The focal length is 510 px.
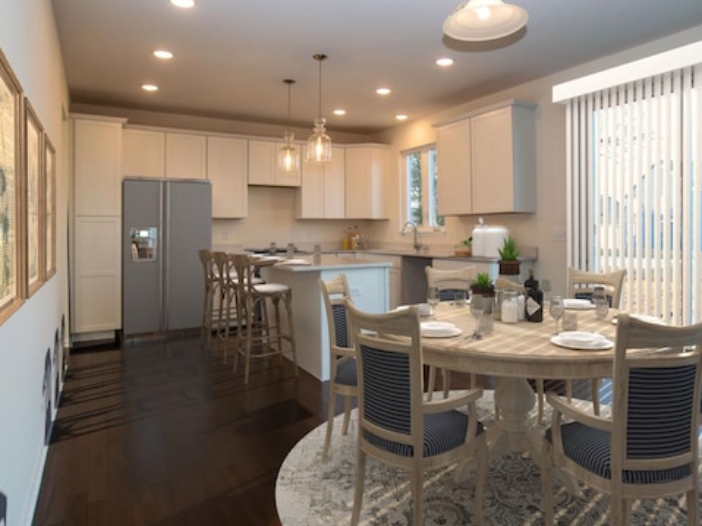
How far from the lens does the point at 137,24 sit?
3770 mm

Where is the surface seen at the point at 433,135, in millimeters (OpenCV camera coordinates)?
(1056, -1631, 6433)

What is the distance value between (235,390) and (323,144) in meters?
2.07

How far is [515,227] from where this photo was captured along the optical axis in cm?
530

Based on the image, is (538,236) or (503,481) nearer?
(503,481)

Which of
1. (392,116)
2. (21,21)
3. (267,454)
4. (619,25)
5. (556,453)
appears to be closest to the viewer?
(556,453)

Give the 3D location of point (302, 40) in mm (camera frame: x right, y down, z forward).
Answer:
(-373, -1749, 4007)

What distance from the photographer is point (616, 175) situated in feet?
14.0

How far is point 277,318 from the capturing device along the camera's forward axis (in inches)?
179

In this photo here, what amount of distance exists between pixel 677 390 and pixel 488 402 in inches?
77.1

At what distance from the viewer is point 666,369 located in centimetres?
155

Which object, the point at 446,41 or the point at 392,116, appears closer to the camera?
the point at 446,41

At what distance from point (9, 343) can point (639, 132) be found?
4414 mm

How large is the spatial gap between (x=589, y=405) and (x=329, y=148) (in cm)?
280

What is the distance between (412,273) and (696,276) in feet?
10.4

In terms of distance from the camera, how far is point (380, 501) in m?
2.27

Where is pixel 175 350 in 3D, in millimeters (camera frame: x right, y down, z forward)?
(-1747, 877, 5257)

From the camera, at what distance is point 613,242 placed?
429 centimetres

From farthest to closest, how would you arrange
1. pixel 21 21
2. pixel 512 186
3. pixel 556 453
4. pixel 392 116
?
pixel 392 116 > pixel 512 186 > pixel 21 21 > pixel 556 453

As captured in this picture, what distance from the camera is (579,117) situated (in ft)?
15.0

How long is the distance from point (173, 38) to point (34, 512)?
329 centimetres

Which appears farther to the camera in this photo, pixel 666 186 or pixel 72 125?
pixel 72 125

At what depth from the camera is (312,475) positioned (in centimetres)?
253
